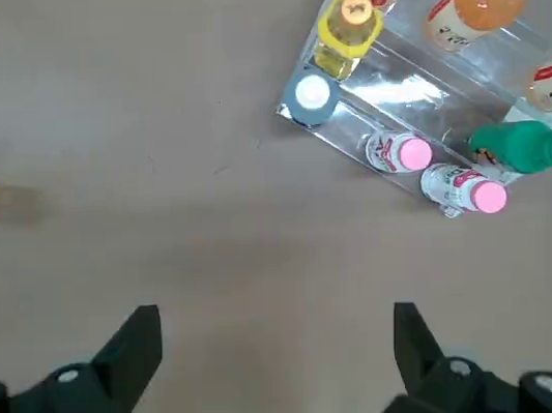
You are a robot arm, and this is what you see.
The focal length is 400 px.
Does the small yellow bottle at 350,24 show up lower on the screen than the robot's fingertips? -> No
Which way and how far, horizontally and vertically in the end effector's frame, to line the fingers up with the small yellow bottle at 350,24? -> Right: 5.2 cm / up: 16.1 cm
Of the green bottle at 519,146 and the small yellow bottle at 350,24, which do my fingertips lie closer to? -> The small yellow bottle
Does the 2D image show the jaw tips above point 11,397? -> Yes
